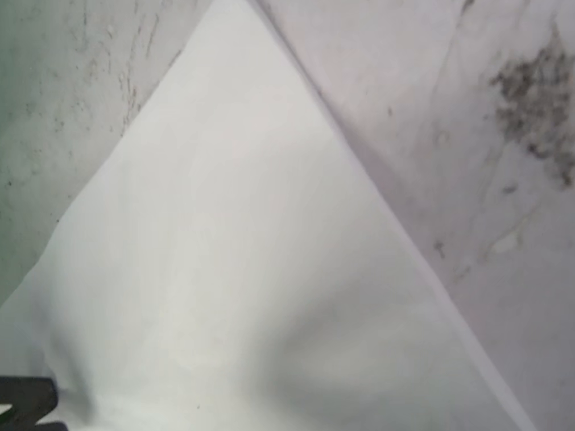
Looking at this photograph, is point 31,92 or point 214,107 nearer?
point 214,107

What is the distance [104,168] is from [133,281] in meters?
0.042

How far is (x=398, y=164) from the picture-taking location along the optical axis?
0.313 ft

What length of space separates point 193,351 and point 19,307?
0.110 metres

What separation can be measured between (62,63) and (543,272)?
18.1cm

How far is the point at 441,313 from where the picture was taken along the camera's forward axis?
89 millimetres

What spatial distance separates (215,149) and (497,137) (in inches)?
3.07

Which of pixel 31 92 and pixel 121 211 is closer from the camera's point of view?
pixel 121 211

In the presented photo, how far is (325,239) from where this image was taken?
0.337 feet

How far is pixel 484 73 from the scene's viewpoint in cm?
8.7

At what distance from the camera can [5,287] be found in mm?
187

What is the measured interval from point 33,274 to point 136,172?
7.9cm

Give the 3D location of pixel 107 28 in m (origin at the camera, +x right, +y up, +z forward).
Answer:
(-0.066, 0.063, 0.149)

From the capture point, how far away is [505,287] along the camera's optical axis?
0.083 m

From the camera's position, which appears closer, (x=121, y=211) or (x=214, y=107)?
(x=214, y=107)

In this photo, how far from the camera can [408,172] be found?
0.310 feet

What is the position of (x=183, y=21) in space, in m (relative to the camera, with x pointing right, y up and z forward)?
(-0.033, 0.058, 0.130)

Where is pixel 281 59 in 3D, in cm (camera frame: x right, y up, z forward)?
(-0.1, 4.0, 11.2)

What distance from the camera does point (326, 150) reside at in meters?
0.104

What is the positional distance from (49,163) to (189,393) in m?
0.110

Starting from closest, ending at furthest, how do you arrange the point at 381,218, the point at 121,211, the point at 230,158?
the point at 381,218, the point at 230,158, the point at 121,211

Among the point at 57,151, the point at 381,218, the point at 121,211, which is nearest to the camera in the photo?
the point at 381,218

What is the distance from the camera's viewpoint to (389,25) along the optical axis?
3.85 inches
